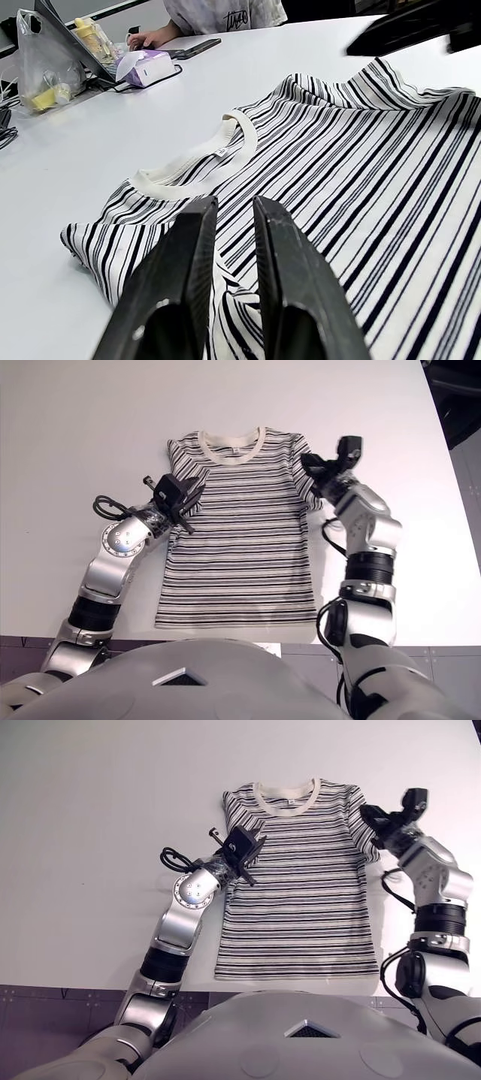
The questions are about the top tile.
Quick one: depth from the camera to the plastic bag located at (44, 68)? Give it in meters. 0.62
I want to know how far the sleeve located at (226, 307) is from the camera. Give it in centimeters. 13
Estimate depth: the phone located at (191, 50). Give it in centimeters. 72
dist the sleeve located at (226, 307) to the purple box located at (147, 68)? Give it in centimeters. 58
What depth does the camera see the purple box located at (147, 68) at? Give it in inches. 21
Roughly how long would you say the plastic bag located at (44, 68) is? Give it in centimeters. 21
